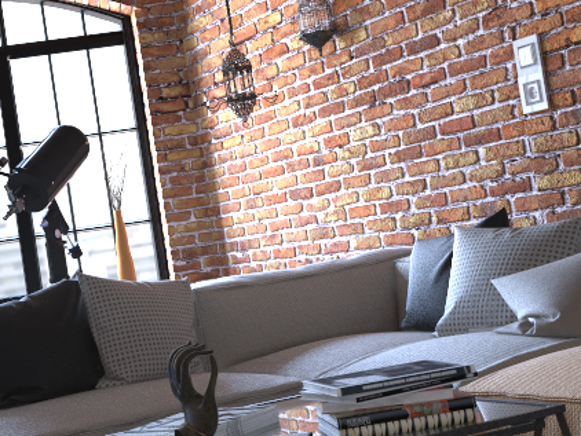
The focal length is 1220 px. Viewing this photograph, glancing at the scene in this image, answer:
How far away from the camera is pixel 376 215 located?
523 cm

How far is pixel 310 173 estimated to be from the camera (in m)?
5.63

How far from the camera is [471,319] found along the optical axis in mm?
3720

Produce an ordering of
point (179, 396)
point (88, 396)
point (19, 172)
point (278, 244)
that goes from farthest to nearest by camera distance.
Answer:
point (278, 244)
point (19, 172)
point (88, 396)
point (179, 396)

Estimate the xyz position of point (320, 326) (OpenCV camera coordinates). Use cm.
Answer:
(10, 38, 434)

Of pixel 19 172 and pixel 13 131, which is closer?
pixel 19 172

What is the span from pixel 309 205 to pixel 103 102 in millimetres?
39183

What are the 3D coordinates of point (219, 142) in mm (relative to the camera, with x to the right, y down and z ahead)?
(-371, -396, 6375)

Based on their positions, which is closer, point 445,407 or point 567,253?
point 445,407

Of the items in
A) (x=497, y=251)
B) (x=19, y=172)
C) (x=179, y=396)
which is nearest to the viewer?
(x=179, y=396)

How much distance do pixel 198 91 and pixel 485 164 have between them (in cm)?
233

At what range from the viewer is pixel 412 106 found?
16.1ft

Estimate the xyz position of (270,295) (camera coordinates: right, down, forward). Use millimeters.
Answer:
(-72, 270, 4311)

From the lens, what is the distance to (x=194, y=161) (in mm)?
6586

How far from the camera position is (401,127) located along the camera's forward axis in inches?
196

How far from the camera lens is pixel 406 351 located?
138 inches

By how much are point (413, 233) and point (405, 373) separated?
9.09 feet

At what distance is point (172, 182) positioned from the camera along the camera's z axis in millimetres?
6553

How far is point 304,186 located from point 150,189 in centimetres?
133

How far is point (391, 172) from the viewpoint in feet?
16.7

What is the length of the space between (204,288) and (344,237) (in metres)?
1.35

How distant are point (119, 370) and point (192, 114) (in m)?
3.05

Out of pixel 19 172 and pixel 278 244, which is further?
pixel 278 244
